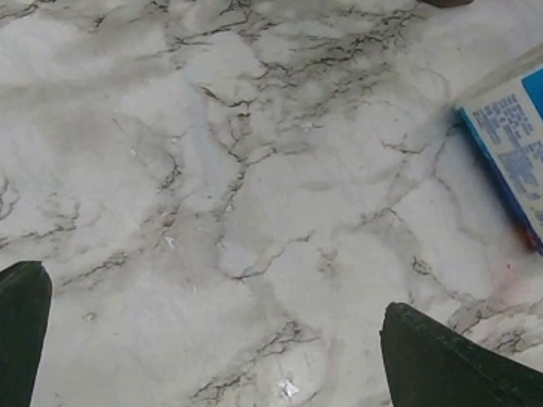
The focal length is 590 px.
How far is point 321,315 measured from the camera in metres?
0.305

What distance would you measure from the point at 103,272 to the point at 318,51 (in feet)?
0.574

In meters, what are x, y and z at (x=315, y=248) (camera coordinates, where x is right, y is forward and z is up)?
(0.023, 0.312, -0.024)

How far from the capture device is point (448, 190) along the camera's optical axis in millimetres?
361

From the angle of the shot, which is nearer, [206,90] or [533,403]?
[533,403]

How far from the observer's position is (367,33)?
1.180ft

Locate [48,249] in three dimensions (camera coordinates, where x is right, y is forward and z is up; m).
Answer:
(-0.099, 0.252, -0.020)

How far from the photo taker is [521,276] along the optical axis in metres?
0.372

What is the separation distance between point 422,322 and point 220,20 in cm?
23.5

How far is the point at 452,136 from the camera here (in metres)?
0.372

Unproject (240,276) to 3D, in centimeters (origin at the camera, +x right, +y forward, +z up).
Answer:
(-1.5, 28.9, -3.7)

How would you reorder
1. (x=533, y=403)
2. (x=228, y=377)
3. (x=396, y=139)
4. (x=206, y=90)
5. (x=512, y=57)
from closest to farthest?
(x=533, y=403) < (x=228, y=377) < (x=206, y=90) < (x=396, y=139) < (x=512, y=57)

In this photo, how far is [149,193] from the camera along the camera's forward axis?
27.8 cm

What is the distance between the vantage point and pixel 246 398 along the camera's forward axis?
0.277m

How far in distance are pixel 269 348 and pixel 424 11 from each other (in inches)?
9.32

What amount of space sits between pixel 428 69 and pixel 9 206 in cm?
26.0

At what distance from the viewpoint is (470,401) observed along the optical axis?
0.303 feet

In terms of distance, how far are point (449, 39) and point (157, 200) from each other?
22.6cm

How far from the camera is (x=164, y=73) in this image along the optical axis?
29.6 cm

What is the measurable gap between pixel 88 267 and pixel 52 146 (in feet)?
0.190

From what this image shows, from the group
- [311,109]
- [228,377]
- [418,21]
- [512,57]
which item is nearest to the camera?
[228,377]

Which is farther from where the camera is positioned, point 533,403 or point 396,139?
point 396,139
